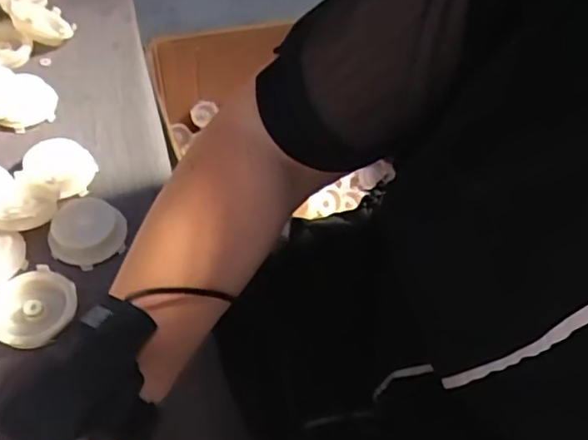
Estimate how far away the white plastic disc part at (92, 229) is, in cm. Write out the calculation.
Endpoints: (47, 234), (127, 234)
Actual span ≈ 5.7 cm
Span in the image = 127 − 47 = 80 px
Focal length ≈ 570 px
Depth = focal length × actual span ÷ span in the image = 570 × 5.7 ÷ 80 = 40.6 cm
